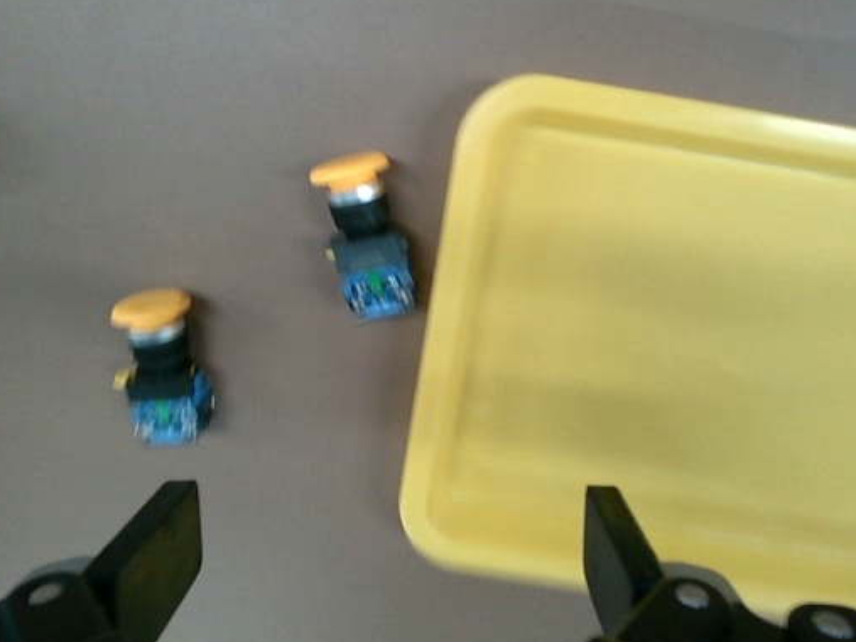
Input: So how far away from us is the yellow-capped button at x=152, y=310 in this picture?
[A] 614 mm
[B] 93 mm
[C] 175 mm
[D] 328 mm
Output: D
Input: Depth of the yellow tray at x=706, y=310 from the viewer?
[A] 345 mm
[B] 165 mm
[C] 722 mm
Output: A
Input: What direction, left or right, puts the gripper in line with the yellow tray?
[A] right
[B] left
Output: A
